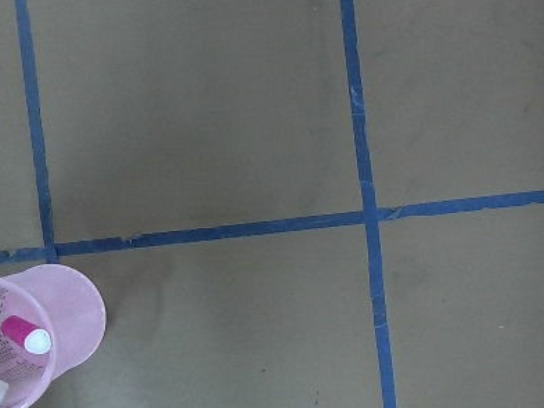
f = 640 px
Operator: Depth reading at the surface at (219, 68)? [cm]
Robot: 49.0 cm
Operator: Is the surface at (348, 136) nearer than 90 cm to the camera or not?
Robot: Yes
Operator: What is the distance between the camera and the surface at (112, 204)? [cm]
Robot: 50.0 cm
